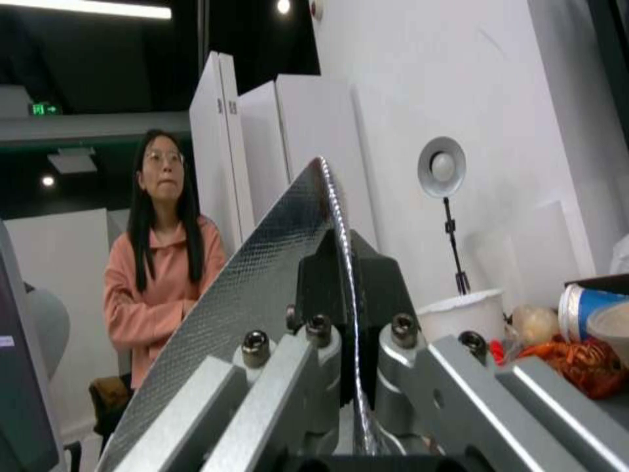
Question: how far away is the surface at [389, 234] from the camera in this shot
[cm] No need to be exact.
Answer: ~160 centimeters

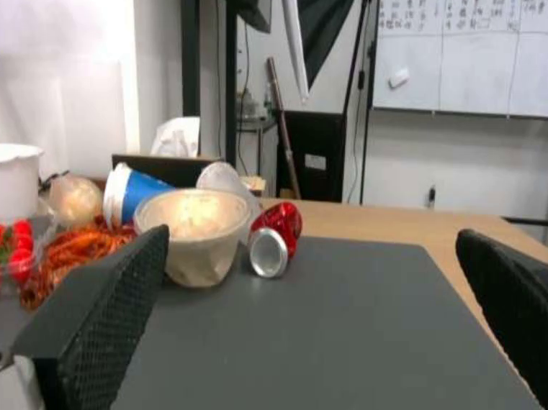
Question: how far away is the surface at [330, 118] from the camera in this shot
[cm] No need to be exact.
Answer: ~281 centimeters

